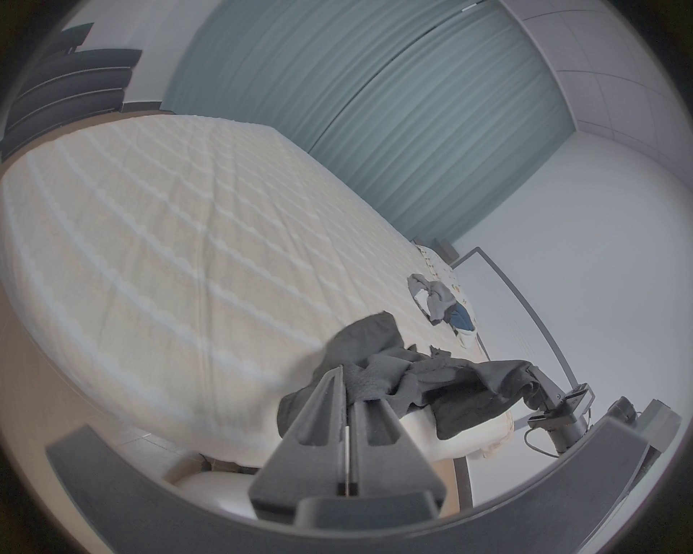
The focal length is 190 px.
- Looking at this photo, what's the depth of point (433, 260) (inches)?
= 55.2
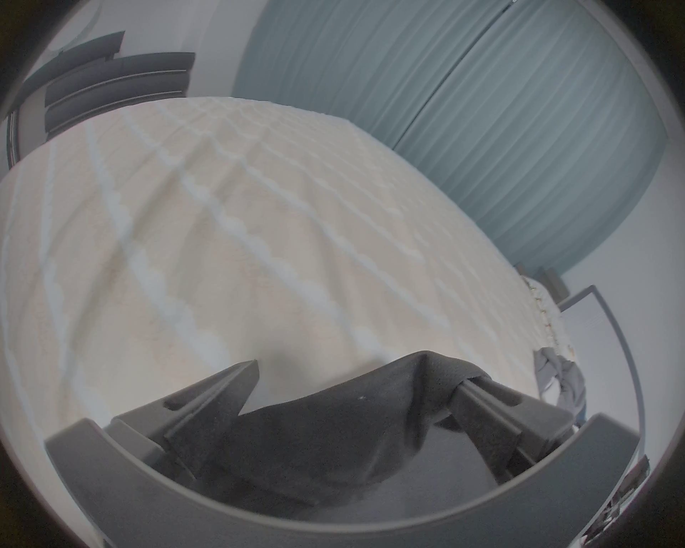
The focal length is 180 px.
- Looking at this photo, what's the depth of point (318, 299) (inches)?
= 5.2
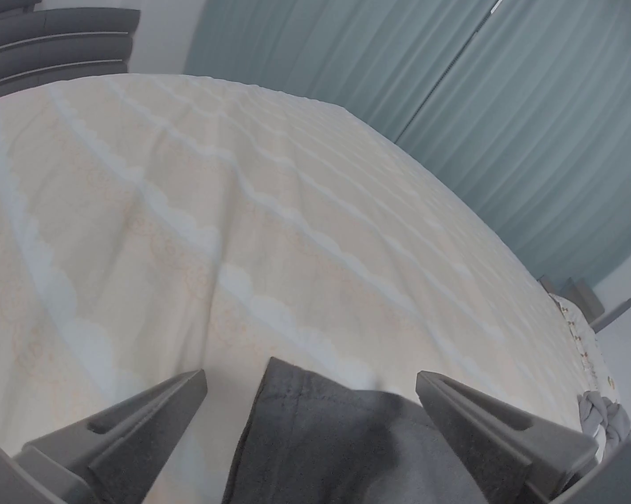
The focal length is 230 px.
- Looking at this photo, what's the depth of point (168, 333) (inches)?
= 3.1
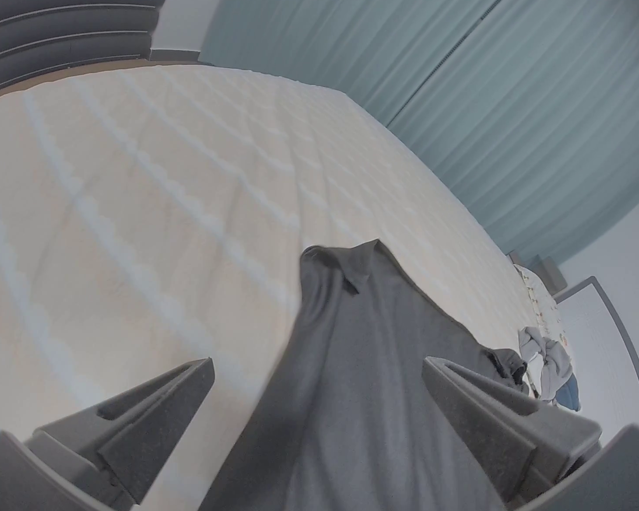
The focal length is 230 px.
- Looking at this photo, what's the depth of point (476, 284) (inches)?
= 19.7
